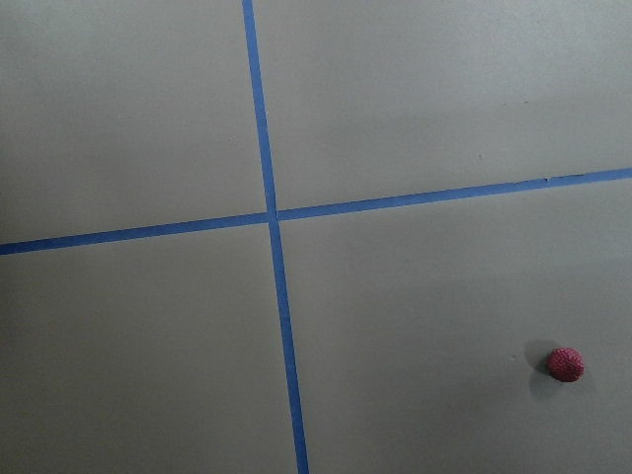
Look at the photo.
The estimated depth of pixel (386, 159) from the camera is 44 centimetres.
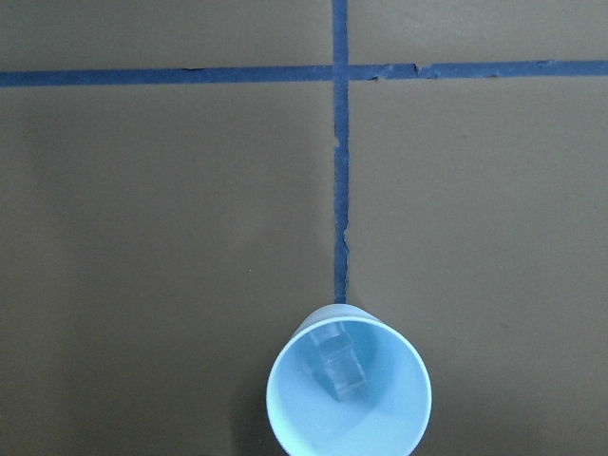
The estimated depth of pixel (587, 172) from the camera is 28 centimetres.
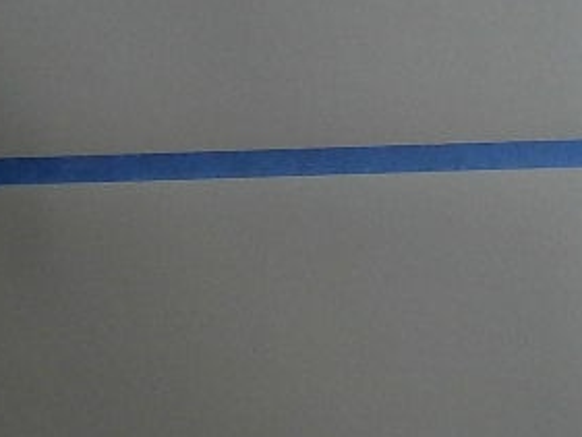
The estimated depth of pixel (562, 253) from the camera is 34 centimetres.
